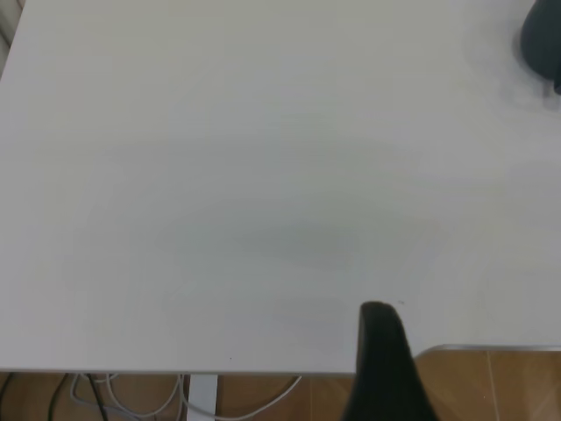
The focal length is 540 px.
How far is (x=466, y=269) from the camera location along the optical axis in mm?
480

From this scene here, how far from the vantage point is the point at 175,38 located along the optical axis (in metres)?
0.603

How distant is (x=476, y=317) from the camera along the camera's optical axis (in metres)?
0.462

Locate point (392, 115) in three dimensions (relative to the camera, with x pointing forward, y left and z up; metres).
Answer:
(0.552, -0.108, 0.104)

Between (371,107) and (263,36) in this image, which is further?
(263,36)

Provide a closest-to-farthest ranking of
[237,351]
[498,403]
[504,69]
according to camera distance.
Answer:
[237,351], [504,69], [498,403]

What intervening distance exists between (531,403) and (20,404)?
1.168 meters

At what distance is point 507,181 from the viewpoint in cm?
51.6

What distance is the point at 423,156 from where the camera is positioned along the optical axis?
53.1cm

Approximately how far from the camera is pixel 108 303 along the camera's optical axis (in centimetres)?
47.5

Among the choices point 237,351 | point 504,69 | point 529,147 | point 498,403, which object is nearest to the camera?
point 237,351

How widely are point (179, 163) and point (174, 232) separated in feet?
0.246

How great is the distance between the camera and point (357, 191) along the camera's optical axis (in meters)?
0.516

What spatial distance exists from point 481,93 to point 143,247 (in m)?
0.375

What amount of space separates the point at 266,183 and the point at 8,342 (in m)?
0.265

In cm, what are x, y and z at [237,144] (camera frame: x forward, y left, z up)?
(54.2, 4.9, 7.4)

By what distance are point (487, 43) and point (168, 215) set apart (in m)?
0.387

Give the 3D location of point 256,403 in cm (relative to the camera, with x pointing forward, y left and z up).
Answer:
(122.9, 6.9, -42.4)

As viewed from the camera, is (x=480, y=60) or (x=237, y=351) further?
(x=480, y=60)

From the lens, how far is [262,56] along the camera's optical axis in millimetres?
589

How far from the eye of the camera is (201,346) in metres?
0.458

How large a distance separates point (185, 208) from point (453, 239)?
0.826 ft

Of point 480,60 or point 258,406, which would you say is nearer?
point 480,60
